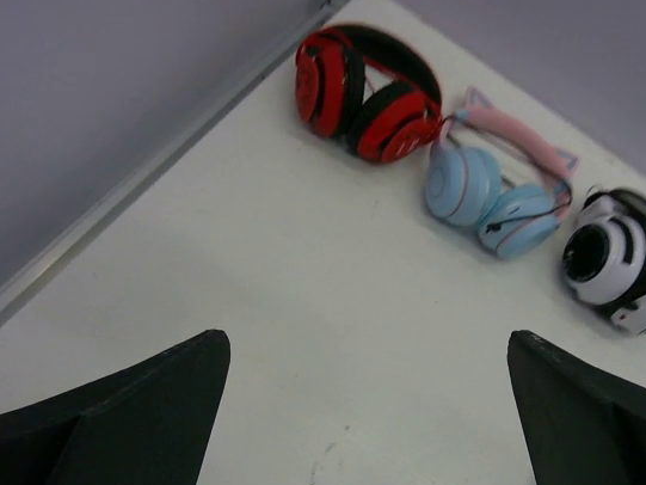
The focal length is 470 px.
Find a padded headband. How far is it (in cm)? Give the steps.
Location: (383, 51)
Endpoints: (324, 28), (439, 89)
Apparent size = √((439 − 324)² + (89 − 28)²) = 130 px
Real size ≈ 14.3 cm
Distance from the camera = focal length × real size ÷ apparent size = 470 × 14.3 ÷ 130 = 51.7 cm
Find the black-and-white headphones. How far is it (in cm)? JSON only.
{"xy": [629, 269], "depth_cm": 45.5}
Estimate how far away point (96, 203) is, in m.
0.420
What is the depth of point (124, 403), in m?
0.092
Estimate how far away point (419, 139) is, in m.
0.481
